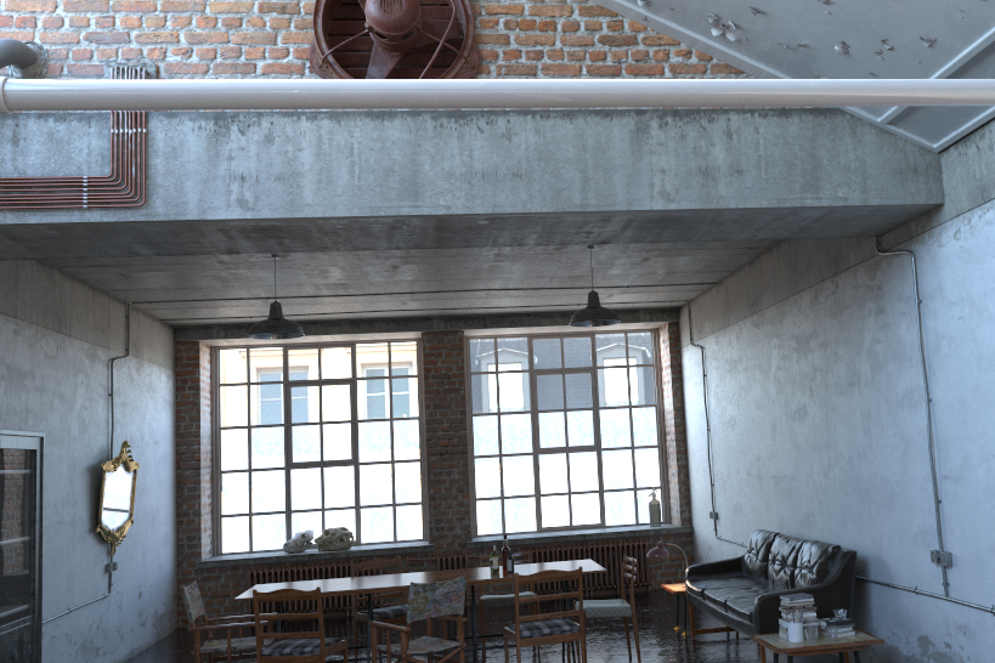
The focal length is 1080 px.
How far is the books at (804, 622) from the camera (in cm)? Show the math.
Edges: (779, 622), (819, 621)
Real size: about 30.6 cm
Apparent size = sqrt((819 - 779)^2 + (622 - 621)^2) = 40 px
Distance from the camera = focal length * real size / apparent size = 1080 * 30.6 / 40 = 826.2 cm
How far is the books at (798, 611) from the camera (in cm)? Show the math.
Edges: (779, 610), (816, 610)
Real size: about 27.9 cm
Apparent size = 816 - 779 = 37 px
Distance from the camera = focal length * real size / apparent size = 1080 * 27.9 / 37 = 814.4 cm
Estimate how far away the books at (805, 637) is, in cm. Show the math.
Edges: (778, 634), (819, 634)
Real size: about 30.4 cm
Apparent size = 819 - 778 = 41 px
Distance from the camera = focal length * real size / apparent size = 1080 * 30.4 / 41 = 800.8 cm
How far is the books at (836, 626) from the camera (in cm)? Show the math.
Edges: (818, 625), (854, 626)
Real size: about 26.6 cm
Apparent size = sqrt((854 - 818)^2 + (626 - 625)^2) = 36 px
Distance from the camera = focal length * real size / apparent size = 1080 * 26.6 / 36 = 798.0 cm
